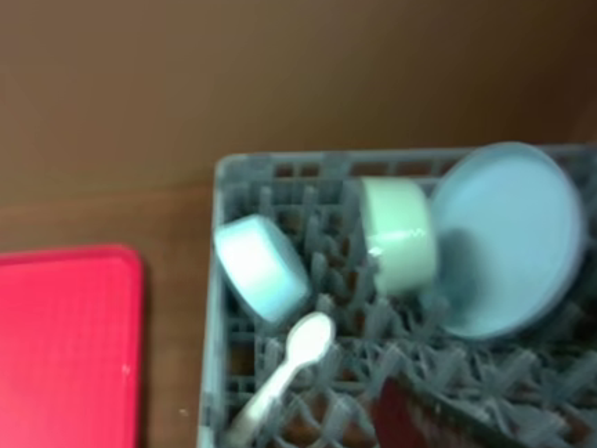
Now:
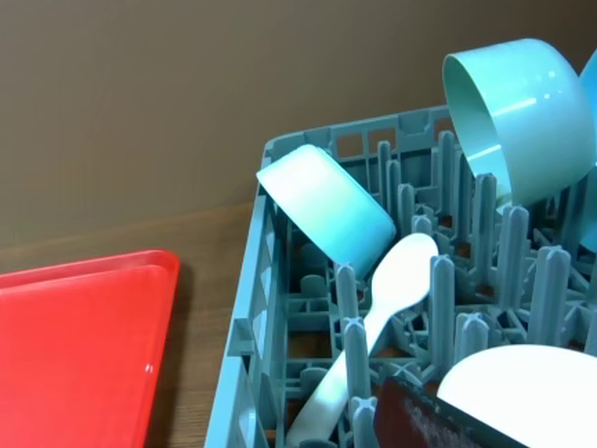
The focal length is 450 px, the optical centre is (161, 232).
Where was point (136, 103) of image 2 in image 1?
[97, 100]
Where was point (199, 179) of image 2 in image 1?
[152, 165]
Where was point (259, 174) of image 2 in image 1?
[217, 243]
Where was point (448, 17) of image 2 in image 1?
[379, 59]
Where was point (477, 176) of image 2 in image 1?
[368, 255]
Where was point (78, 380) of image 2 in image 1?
[71, 377]
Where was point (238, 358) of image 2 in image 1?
[207, 428]
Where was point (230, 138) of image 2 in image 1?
[182, 136]
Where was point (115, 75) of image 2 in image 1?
[77, 74]
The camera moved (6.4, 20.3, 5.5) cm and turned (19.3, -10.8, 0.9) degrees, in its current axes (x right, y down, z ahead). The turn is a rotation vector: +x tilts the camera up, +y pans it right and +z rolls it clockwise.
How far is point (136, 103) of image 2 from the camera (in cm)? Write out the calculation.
In image 1: (97, 100)
Lens distortion: small
Without the rotation = (97, 100) rotated by (-19.3, 10.8, -0.9) degrees = (183, 256)
Shift in y = 256 − 103 = 153 px
Pixels from centre = 256 − 232 = 24 px
Depth = (focal length × move down − pixels from centre × move ahead) ÷ shift = (450 × 20.3 − 24 × 5.5) ÷ 153 = (9135 − 132) ÷ 153 = 9003 ÷ 153 = 58.8 cm
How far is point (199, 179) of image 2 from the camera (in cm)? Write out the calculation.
In image 1: (152, 165)
Lens distortion: small
Without the rotation = (152, 165) rotated by (-19.3, 10.8, -0.9) degrees = (239, 318)
Shift in y = 318 − 179 = 139 px
Pixels from centre = 318 − 232 = 86 px
Depth = (focal length × move down − pixels from centre × move ahead) ÷ shift = (450 × 20.3 − 86 × 5.5) ÷ 139 = (9135 − 473) ÷ 139 = 8662 ÷ 139 = 62.3 cm
